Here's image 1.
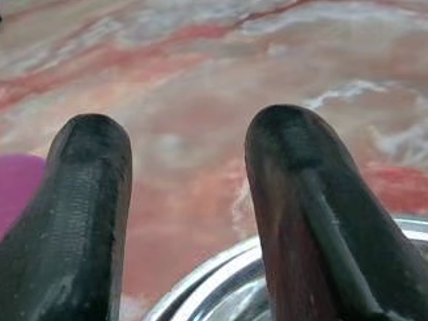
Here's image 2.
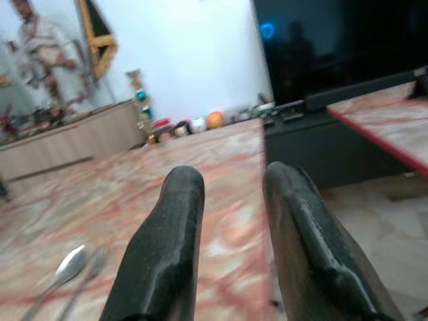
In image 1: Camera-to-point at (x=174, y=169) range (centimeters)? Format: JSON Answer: {"answer_cm": 34.7}
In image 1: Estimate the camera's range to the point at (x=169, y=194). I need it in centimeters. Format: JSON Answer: {"answer_cm": 32.7}
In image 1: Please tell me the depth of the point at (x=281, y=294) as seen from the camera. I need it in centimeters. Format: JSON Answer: {"answer_cm": 9.2}
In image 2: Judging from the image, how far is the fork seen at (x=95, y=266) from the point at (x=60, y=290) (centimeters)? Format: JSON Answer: {"answer_cm": 5.3}
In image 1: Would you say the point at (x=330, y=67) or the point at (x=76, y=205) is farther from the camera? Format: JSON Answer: {"answer": "point at (x=330, y=67)"}
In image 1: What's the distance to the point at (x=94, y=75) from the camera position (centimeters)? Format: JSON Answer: {"answer_cm": 48.4}
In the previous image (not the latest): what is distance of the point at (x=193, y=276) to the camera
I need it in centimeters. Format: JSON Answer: {"answer_cm": 22.8}
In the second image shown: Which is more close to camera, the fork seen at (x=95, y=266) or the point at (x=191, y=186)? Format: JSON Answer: {"answer": "point at (x=191, y=186)"}
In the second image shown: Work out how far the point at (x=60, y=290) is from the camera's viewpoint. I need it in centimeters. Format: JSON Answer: {"answer_cm": 38.3}
